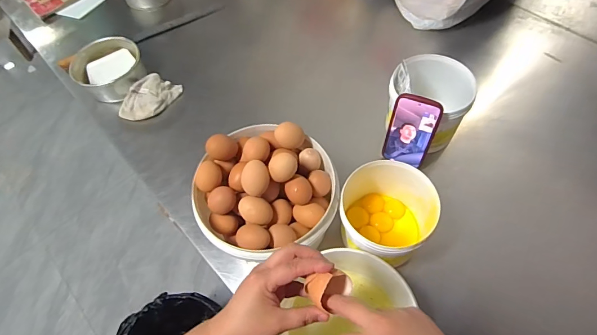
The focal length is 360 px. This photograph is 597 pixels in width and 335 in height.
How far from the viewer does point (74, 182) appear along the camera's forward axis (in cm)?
169.5

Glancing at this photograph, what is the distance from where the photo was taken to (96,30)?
1147mm

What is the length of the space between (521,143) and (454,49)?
16.05 inches

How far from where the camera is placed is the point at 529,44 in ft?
3.011

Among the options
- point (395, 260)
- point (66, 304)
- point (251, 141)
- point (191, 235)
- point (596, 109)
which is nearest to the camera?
point (251, 141)

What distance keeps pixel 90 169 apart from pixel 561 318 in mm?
1818

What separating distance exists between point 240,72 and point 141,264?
40.10 inches

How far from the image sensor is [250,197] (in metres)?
0.564

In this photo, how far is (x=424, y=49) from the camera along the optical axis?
0.967 metres

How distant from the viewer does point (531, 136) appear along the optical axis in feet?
2.564

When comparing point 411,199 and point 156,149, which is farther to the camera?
point 156,149

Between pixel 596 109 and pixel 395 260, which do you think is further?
pixel 596 109

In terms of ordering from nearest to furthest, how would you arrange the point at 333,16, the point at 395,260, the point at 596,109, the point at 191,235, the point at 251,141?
1. the point at 251,141
2. the point at 395,260
3. the point at 191,235
4. the point at 596,109
5. the point at 333,16

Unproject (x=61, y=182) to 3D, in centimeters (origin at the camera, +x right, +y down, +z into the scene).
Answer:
(-111.6, 7.0, 170.8)

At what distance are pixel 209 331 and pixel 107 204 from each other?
4.868ft

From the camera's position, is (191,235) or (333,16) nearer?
(191,235)

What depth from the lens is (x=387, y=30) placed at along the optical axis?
1.065m

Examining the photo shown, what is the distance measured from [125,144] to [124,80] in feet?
0.534

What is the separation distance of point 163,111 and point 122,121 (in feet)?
0.312

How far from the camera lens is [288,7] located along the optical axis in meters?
1.232

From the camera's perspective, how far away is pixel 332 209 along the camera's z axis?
22.19 inches

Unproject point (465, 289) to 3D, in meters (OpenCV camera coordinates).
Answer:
(0.292, 0.214, 0.634)

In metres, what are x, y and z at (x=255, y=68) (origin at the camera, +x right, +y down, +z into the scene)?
(-0.109, -0.250, 0.917)
